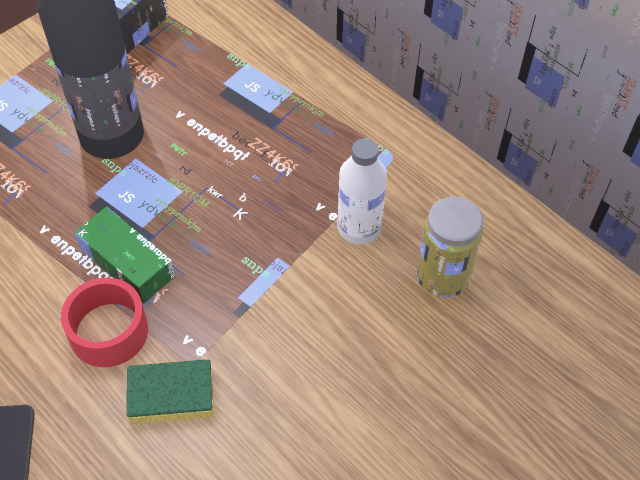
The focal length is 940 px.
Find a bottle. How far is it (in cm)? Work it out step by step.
Position in the image: (361, 194)
Edge pixels: (339, 190), (384, 192)
Span in pixels = sqrt((384 - 339)**2 + (192 - 190)**2) = 45 px
True span ~ 5.3 cm
Depth = focal length * true span / span in pixels = 940 * 5.3 / 45 = 110.7 cm
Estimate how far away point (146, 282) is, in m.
1.110
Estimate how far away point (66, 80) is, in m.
1.144
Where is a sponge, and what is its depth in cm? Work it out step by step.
Position in the image: (169, 391)
Edge pixels: (127, 395), (212, 388)
Span in pixels = sqrt((212 - 127)**2 + (395 - 388)**2) = 85 px
True span ~ 9.4 cm
Depth = focal length * true span / span in pixels = 940 * 9.4 / 85 = 104.0 cm
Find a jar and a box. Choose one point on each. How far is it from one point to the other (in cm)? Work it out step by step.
Jar: at (449, 246), depth ~ 105.3 cm
Box: at (125, 253), depth ~ 112.9 cm
Difference across the image ~ 37.8 cm
Depth difference = 112.9 - 105.3 = 7.6 cm
Straight-line distance = sqrt(difference across the image**2 + depth difference**2) = sqrt(37.8**2 + 7.6**2) = 38.6 cm
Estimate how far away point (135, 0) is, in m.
1.330
